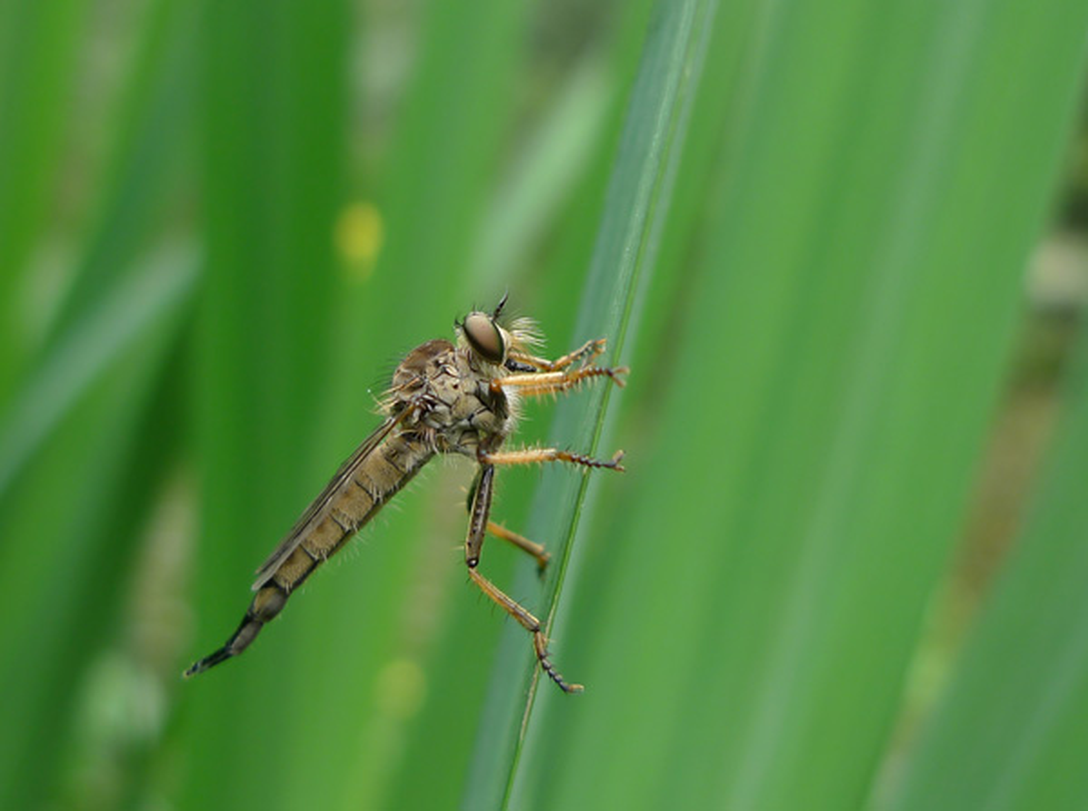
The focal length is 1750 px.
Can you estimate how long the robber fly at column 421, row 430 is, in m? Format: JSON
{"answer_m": 0.019}
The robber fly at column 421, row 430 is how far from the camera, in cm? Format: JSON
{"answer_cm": 6.3}
